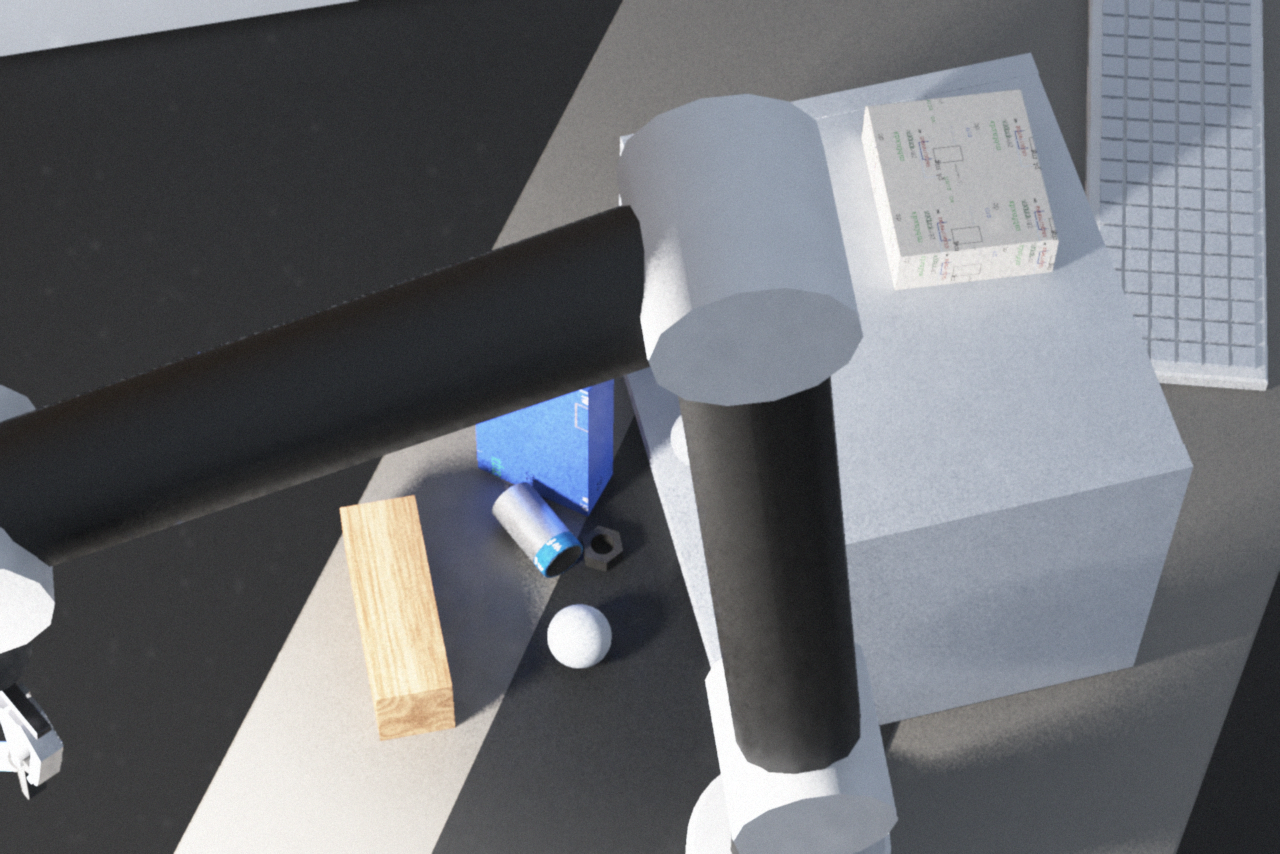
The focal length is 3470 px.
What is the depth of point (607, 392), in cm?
230.8
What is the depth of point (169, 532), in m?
3.11
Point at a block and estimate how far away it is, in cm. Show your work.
Pixel: (398, 618)
Endpoints: (377, 502), (419, 733)
Apparent size = sqrt((419 - 377)^2 + (733 - 502)^2) = 235 px
Physical size ≈ 15.8 cm
Distance from the camera = focal length * physical size / apparent size = 3470 * 15.8 / 235 = 233.3 cm
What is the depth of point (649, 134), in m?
1.62
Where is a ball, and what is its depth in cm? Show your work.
Pixel: (579, 636)
Endpoints: (548, 636), (610, 636)
Apparent size = 610 - 548 = 62 px
Physical size ≈ 4.1 cm
Distance from the camera = focal length * physical size / apparent size = 3470 * 4.1 / 62 = 229.5 cm
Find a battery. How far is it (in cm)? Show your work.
Pixel: (537, 529)
Endpoints: (505, 491), (568, 567)
Apparent size = sqrt((568 - 505)^2 + (567 - 491)^2) = 99 px
Physical size ≈ 6.8 cm
Distance from the camera = focal length * physical size / apparent size = 3470 * 6.8 / 99 = 238.3 cm
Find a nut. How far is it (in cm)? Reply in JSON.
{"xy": [604, 538], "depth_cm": 238.5}
